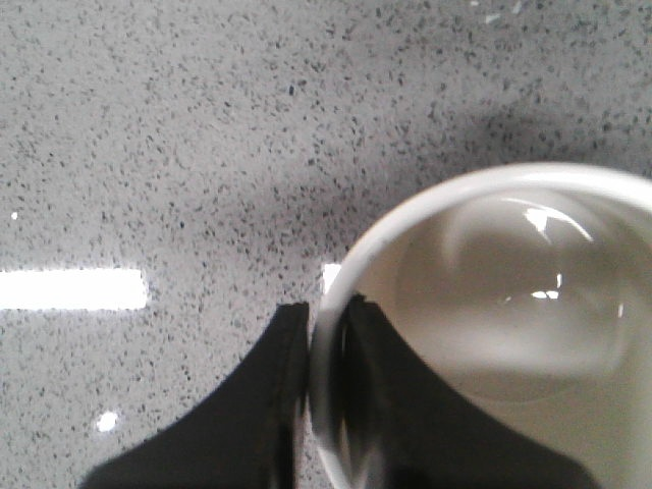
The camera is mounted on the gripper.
Input: What's the camera depth reading for the surface at (440, 174)?
Output: ~183 mm
Input: Which is closer to the camera if you compare the surface at (435, 379) and the surface at (198, 212)?
Output: The surface at (435, 379)
Input: In the actual world, the surface at (440, 174) is how far from the surface at (215, 308)?
Output: ~108 mm
Input: how far the surface at (321, 178) from the surface at (435, 379)
Output: ~123 mm
